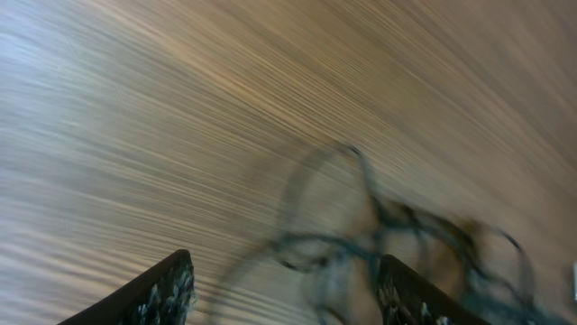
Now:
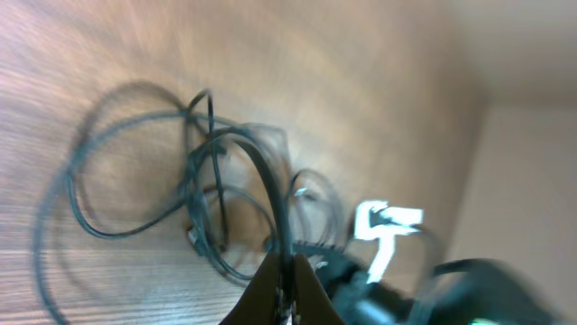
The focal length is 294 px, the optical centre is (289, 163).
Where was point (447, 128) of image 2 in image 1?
out of view
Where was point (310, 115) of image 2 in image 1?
[507, 177]
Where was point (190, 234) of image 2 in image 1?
hidden
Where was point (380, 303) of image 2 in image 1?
out of view
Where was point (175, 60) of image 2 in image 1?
[412, 124]
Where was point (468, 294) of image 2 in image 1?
out of view
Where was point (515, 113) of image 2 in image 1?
out of view
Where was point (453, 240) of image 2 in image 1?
out of view
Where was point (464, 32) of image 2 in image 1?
out of view
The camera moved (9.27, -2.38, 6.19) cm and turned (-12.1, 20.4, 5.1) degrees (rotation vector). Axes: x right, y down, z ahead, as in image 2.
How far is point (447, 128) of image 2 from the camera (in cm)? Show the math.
In image 1: out of view, so can't triangulate
Depth ≈ 65.9 cm
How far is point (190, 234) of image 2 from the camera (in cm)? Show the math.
In image 1: hidden, so can't triangulate
Depth ≈ 24.8 cm
